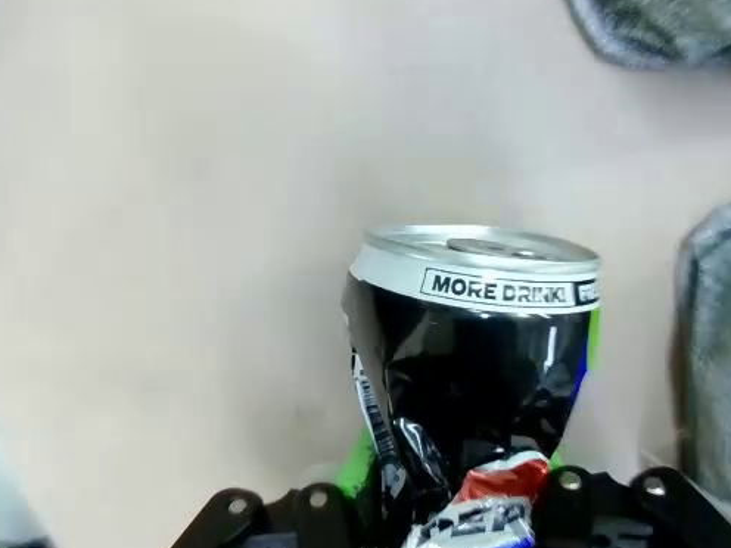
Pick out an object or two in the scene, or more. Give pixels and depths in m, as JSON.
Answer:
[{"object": "dented can", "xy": [475, 380], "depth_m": 0.105}]

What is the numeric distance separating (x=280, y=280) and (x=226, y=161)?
47 mm

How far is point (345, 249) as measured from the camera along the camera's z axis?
0.186 m

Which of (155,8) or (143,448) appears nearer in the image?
(155,8)

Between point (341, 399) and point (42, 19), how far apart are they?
0.195 metres

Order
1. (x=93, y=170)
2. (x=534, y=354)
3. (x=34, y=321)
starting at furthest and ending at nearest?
(x=34, y=321), (x=93, y=170), (x=534, y=354)

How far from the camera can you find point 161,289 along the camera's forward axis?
0.196 m

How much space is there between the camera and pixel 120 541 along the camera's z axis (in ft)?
0.776

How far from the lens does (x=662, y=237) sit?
6.93 inches

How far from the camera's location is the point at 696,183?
0.169m

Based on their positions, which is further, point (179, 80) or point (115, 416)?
point (115, 416)

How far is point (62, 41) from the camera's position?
0.171m

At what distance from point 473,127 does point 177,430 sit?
6.68 inches

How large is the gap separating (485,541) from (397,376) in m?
0.039

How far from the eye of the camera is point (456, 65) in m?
0.166

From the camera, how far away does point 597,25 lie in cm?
15.4

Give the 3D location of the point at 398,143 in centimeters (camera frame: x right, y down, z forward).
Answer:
(1.1, -4.4, 17.5)

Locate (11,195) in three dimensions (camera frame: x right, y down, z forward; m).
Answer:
(-0.150, -0.034, 0.190)
